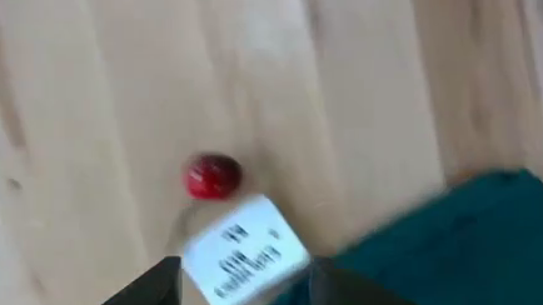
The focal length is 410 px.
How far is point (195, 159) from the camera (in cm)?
18.1
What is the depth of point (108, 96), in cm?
18.2
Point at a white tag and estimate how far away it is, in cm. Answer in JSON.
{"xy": [248, 253], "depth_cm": 18.0}
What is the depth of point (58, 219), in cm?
18.8
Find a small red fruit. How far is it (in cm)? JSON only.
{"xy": [212, 178], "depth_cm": 16.3}
